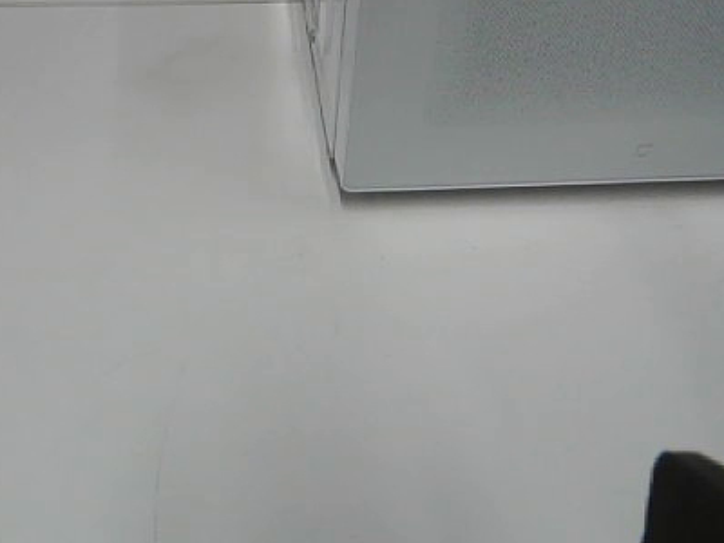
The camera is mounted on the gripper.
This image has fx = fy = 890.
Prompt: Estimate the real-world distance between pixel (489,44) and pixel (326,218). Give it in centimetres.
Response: 13.7 centimetres

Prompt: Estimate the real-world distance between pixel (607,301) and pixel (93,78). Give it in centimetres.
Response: 37.7 centimetres

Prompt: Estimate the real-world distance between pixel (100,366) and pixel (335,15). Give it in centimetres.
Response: 22.6 centimetres

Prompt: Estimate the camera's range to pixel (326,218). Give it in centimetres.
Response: 54.1 centimetres

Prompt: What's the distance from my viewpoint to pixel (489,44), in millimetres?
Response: 480 millimetres

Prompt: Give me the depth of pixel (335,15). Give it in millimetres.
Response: 489 millimetres

